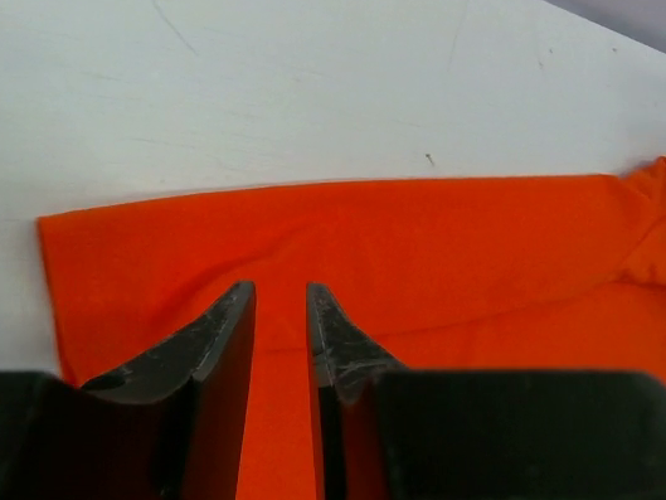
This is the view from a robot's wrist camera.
How far is it from the point at [0, 307] over to the point at [662, 257] (inches)? Roughly is fine. Format: JSON
=> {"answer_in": 20}
Need depth of the point at [560, 306] from the camera. Answer in inches. Roughly is fine. Format: JSON
=> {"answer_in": 16}
Find the distance between the point at [185, 280] and the point at [597, 156]. Answer in inches. Roughly is fine. Format: JSON
=> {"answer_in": 16}
closer one? the point at [662, 257] / the point at [185, 280]
Format: JSON
=> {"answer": "point at [185, 280]"}
Distance of the point at [0, 307] from the lens (inches)? Roughly is fine. Format: JSON
=> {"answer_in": 8}
